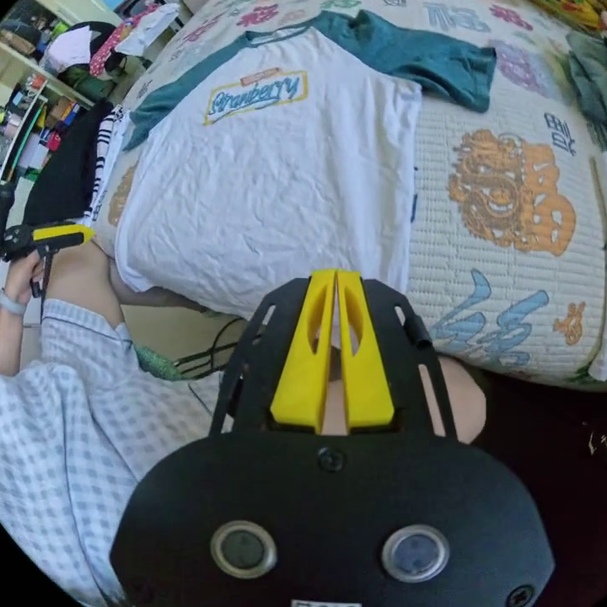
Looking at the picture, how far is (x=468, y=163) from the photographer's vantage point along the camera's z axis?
0.218 meters

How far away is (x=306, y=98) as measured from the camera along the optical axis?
0.287 meters

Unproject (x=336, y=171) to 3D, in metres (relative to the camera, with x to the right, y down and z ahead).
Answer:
(0.040, -0.171, 0.272)

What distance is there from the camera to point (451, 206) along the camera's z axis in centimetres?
23.0

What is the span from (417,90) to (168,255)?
0.494m

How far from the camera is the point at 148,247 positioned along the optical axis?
1.321ft

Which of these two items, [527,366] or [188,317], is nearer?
[527,366]

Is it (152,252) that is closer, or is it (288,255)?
(288,255)

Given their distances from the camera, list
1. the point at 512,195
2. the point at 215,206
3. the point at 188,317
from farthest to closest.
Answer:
the point at 188,317 > the point at 215,206 > the point at 512,195

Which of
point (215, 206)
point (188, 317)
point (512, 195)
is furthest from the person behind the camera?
point (188, 317)

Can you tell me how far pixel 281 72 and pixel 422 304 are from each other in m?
0.470

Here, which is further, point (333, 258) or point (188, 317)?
point (188, 317)

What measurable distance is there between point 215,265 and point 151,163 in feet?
1.021

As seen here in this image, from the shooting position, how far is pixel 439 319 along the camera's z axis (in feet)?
0.805

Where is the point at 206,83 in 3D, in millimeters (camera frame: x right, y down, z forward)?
(-246, -489, 366)

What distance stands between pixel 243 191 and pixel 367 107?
0.734 ft

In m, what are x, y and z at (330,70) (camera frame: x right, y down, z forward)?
(0.031, -0.393, 0.273)

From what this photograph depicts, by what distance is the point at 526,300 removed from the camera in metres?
0.202

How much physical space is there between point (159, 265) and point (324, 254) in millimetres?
326

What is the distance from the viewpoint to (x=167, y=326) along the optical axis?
1100 millimetres

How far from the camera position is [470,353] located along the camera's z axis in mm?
248

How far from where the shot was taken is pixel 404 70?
0.224 meters

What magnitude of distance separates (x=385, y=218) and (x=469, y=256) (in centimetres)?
11.1
